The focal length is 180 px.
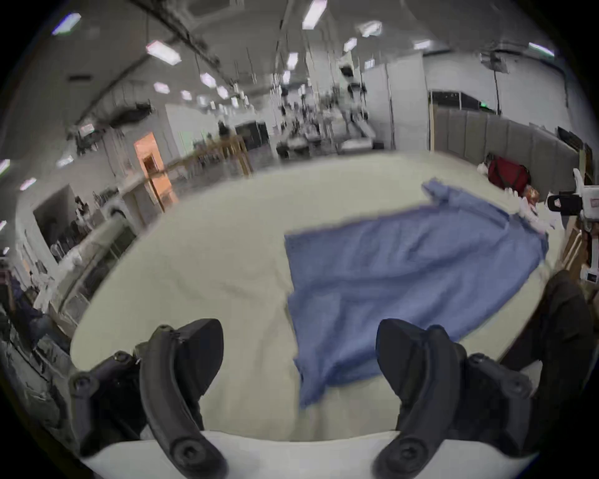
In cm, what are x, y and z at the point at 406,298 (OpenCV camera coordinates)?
(15.2, 8.3, 21.5)

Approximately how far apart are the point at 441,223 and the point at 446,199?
15.8 centimetres

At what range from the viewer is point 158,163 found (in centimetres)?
499.5

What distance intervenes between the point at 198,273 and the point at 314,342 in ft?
1.036

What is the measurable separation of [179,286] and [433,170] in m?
1.083

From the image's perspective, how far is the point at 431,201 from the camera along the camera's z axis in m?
0.436

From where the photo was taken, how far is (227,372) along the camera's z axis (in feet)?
0.613

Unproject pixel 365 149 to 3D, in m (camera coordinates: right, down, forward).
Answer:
(0.953, -1.303, 2.237)

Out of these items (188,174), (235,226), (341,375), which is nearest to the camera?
(341,375)

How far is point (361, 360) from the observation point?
6.90 inches

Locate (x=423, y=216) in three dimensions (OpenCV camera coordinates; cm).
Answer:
(29.6, -5.6, 35.5)

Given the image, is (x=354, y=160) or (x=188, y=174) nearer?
(x=354, y=160)

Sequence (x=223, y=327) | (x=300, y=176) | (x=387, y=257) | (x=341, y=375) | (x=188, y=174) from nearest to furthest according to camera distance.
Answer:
(x=341, y=375), (x=223, y=327), (x=387, y=257), (x=300, y=176), (x=188, y=174)

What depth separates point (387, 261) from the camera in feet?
0.945

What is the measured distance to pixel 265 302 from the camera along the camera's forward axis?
280 mm

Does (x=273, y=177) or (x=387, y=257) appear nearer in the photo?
(x=387, y=257)

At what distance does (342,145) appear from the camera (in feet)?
7.681

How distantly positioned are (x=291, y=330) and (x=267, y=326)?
1.53 inches

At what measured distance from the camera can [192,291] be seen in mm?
327

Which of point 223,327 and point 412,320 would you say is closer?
point 412,320

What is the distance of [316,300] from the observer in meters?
0.256

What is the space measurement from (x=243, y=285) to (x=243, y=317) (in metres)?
0.072

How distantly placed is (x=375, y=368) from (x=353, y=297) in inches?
4.27
